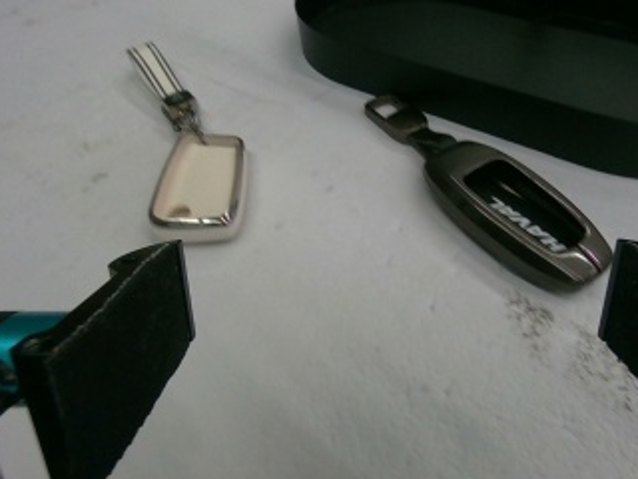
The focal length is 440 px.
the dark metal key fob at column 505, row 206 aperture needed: 0.039 m.
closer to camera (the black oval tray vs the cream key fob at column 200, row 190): The cream key fob.
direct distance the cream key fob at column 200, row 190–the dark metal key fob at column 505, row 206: 0.141 m.
